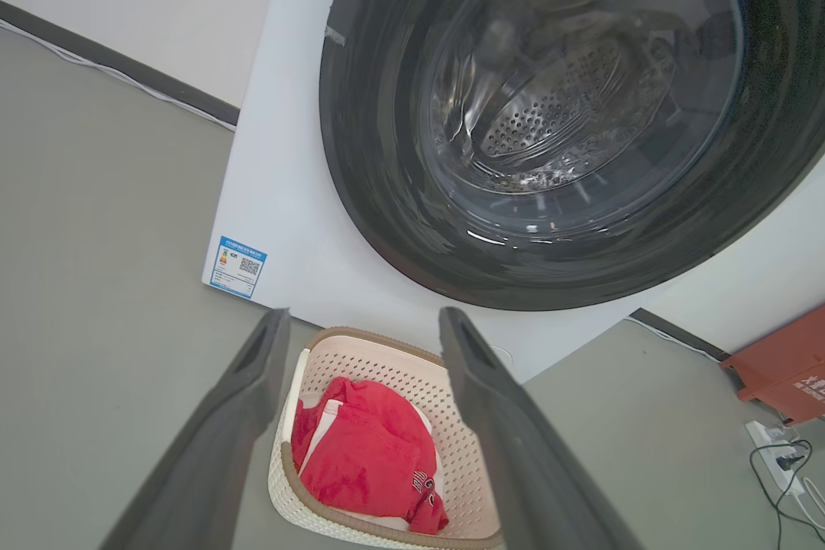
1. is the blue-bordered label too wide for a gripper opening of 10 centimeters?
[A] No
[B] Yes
[A] No
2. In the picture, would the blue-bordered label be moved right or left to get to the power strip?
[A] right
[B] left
[A] right
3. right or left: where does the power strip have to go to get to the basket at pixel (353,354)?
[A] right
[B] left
[B] left
